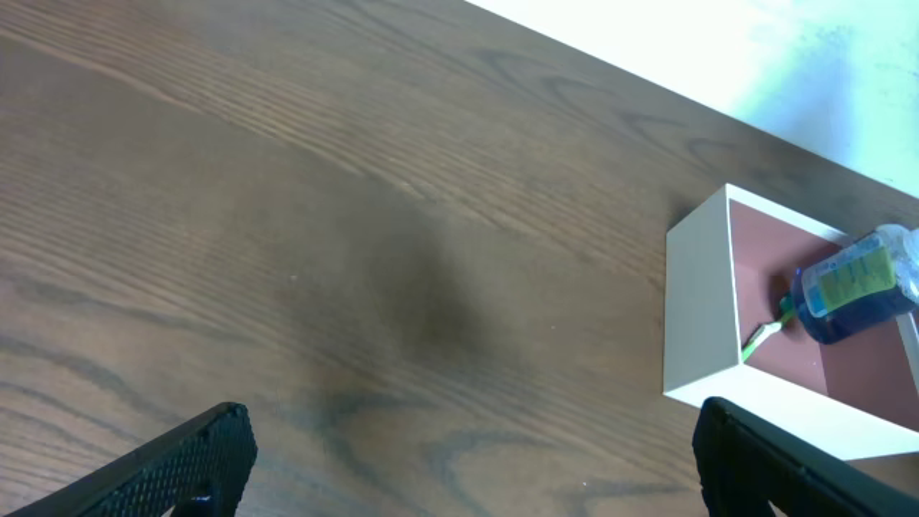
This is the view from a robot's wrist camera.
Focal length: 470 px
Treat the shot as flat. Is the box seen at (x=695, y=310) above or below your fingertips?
In the shot, the box seen at (x=695, y=310) is above the fingertips.
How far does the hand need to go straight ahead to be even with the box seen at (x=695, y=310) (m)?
It's 0.294 meters.
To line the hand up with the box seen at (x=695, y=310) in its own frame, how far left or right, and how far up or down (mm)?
Go 214 millimeters to the right and 159 millimeters down.
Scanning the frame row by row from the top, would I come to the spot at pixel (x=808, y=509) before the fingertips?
No.
